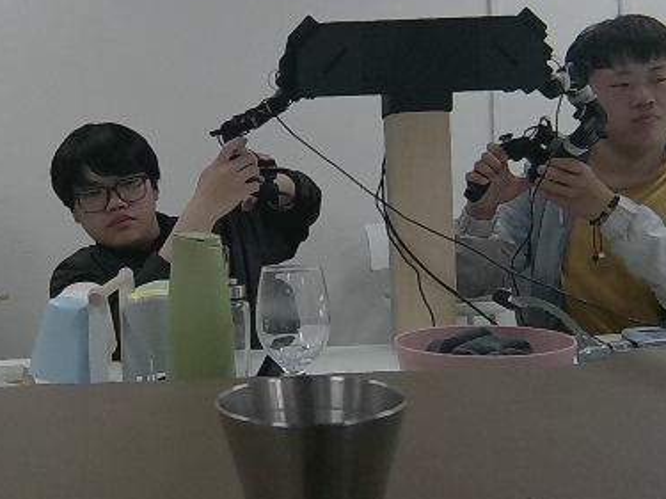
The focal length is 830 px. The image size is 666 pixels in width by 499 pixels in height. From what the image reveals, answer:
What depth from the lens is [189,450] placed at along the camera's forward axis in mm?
525

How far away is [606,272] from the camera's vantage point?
169.4 centimetres

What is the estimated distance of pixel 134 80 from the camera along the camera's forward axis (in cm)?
254.5

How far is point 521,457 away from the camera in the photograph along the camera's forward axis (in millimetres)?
545

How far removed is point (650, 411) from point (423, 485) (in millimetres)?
270

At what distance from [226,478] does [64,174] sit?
1113mm

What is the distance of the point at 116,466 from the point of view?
0.492 m

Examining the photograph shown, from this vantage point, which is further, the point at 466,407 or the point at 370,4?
the point at 370,4

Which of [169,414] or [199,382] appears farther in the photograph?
[199,382]

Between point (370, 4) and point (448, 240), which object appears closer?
point (448, 240)

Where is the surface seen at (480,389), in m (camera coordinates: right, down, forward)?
(0.125, 0.120, 0.725)

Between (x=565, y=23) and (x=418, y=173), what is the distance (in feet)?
5.223

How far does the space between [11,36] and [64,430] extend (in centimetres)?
224.0

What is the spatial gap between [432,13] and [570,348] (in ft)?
6.268

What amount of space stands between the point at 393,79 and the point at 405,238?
10.14 inches

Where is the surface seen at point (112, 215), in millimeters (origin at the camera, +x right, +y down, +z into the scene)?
(-405, -62, 1488)

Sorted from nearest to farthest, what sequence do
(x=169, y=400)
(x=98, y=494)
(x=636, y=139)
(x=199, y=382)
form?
(x=98, y=494) → (x=169, y=400) → (x=199, y=382) → (x=636, y=139)

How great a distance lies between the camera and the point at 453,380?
2.466 ft

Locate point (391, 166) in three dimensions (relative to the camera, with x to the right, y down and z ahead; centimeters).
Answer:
(9.4, -13.6, 136.1)

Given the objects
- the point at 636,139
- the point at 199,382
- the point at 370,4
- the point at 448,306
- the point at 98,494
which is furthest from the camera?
the point at 370,4

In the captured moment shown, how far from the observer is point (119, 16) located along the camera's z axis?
2527 mm

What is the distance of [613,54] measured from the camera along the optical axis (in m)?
1.489

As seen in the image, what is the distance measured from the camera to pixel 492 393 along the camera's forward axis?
71.2 centimetres
